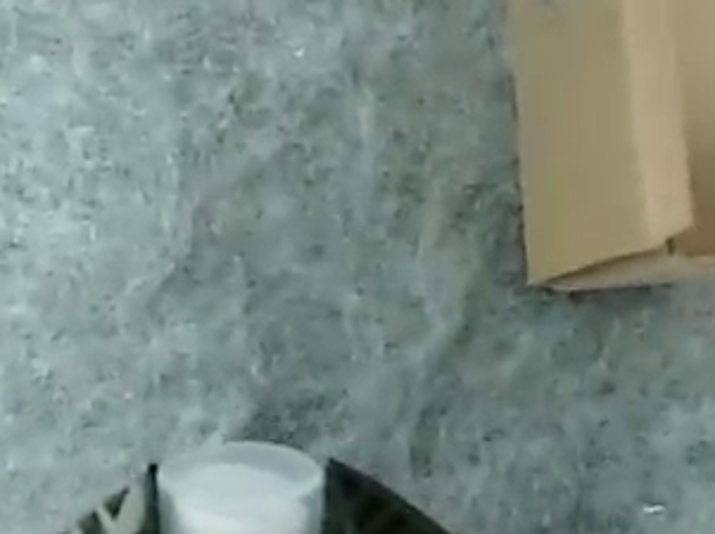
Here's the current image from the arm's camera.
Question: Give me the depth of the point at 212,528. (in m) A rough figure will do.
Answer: 0.12 metres.

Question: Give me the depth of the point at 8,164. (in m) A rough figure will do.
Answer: 0.16 metres.

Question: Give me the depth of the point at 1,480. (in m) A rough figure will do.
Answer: 0.15 metres.

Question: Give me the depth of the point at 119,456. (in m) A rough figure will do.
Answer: 0.15 metres.

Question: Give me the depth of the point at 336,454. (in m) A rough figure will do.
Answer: 0.16 metres.

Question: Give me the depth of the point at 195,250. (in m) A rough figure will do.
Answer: 0.16 metres.

